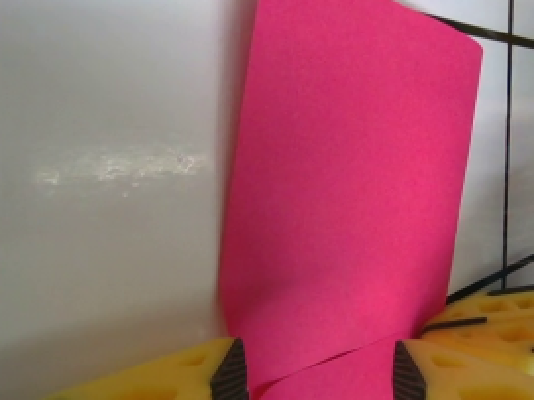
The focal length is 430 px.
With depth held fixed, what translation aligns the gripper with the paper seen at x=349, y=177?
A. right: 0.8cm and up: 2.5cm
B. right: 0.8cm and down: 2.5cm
A. right: 0.8cm and up: 2.5cm
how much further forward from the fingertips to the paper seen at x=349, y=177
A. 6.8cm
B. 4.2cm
B. 4.2cm
